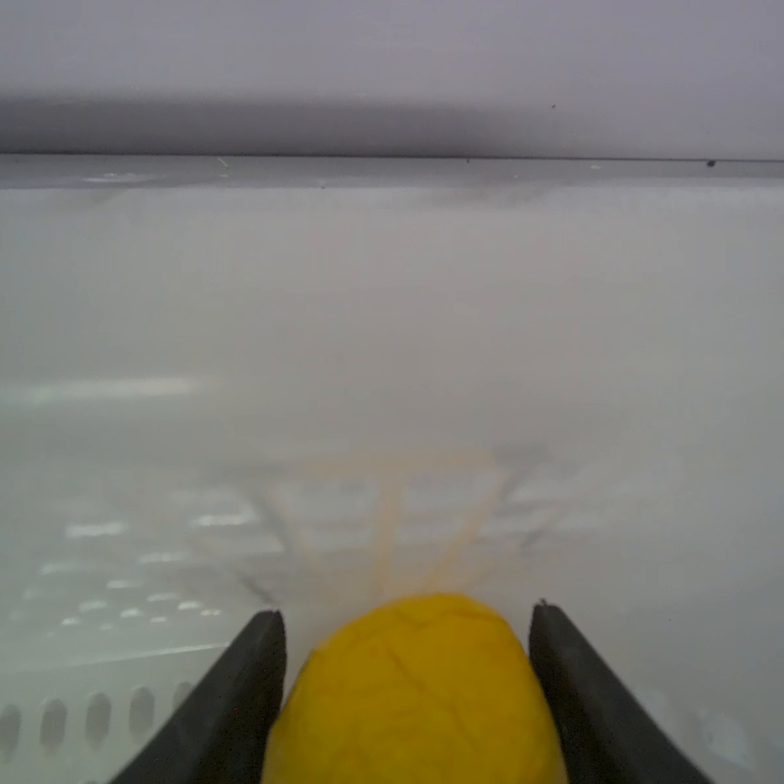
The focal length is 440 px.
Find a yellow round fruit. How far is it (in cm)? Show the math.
Pixel: (418, 700)
Endpoints: (293, 688), (540, 688)
Size in the image = 540 - 293 = 247 px
Physical size: about 4.3 cm
Depth = focal length * physical size / size in the image = 440 * 4.3 / 247 = 7.7 cm
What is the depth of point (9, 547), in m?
0.112
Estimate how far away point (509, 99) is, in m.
0.140
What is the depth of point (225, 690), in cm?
7.0
